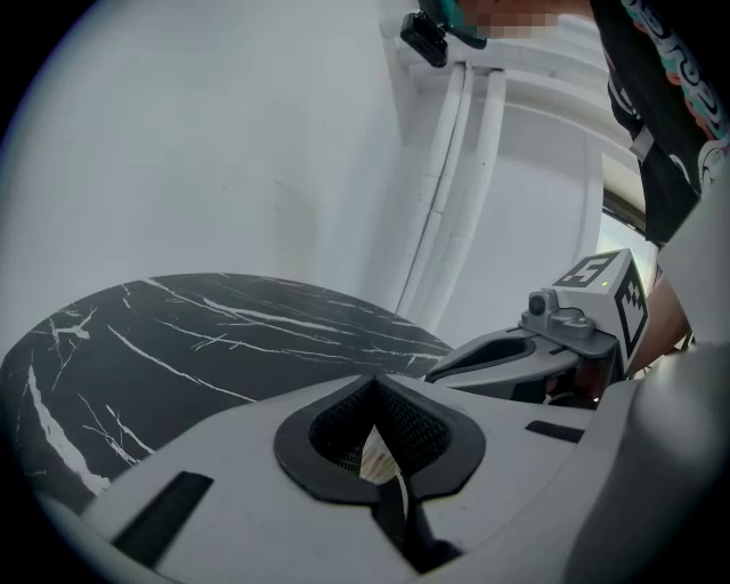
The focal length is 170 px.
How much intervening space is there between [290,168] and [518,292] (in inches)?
40.30

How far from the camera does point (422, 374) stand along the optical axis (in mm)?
258

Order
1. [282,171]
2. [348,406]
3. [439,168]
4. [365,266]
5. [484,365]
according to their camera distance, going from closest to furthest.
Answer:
[348,406] → [484,365] → [282,171] → [439,168] → [365,266]

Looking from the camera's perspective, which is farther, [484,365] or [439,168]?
[439,168]

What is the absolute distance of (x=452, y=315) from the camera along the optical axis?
31.00 inches

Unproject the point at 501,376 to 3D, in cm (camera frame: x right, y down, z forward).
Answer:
(8.6, 5.5, 8.7)

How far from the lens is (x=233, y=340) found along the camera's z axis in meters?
0.20

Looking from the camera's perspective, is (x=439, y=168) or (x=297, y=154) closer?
(x=297, y=154)

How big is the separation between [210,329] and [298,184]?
494mm

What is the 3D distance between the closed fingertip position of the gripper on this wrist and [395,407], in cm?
3.0

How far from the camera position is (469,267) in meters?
0.73

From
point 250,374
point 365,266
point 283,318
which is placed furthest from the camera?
point 365,266

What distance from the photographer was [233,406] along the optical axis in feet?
0.40

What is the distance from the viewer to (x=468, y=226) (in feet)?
1.81

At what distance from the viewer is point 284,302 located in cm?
35.9

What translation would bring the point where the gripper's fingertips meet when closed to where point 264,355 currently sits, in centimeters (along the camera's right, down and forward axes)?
(-14.4, 3.1, 9.2)

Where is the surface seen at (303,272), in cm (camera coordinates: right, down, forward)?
(-24.1, -7.6, 64.1)

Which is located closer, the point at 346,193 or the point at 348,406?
the point at 348,406

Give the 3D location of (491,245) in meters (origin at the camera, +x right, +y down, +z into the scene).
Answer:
(0.569, -0.209, 0.673)

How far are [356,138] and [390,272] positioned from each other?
0.62m

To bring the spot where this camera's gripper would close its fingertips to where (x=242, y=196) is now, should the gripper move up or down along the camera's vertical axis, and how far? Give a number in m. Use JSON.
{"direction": "up", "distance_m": 0.311}

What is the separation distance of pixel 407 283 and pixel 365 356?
48.3 centimetres

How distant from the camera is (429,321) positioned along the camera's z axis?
65.2 centimetres

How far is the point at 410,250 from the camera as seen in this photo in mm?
670

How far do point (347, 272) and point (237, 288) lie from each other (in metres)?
0.55

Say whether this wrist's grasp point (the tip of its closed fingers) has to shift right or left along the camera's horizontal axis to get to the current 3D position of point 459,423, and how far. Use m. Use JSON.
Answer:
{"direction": "right", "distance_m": 0.027}

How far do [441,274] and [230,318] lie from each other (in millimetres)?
638
